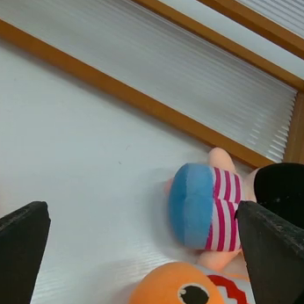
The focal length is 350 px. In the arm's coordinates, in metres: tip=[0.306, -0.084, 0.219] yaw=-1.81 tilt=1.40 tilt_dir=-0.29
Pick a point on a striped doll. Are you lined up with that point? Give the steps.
Striped doll: pixel (224, 208)
Where the gripper would land if lowered vertically: (90, 288)
Gap right in the picture ≈ 0.113 m
Gap up in the picture ≈ 0.066 m
Picture right, in the arm's axes = (cos(yaw), sin(yaw)) = (cos(-1.81), sin(-1.81)) = (-0.237, -0.972)
Picture up, in the arm's axes = (-sin(yaw), cos(yaw)) = (0.972, -0.237)
Move = gap right * picture right + gap up * picture up = 0.113 * (-0.237, -0.972) + 0.066 * (0.972, -0.237) = (0.037, -0.125) m
Goal = tip + move = (0.306, -0.084) + (0.037, -0.125) = (0.343, -0.209) m
Distance to move = sqrt(0.037^2 + (-0.125)^2) = 0.130 m
Lined up (within 0.02 m)? 0.130 >= 0.02, so no
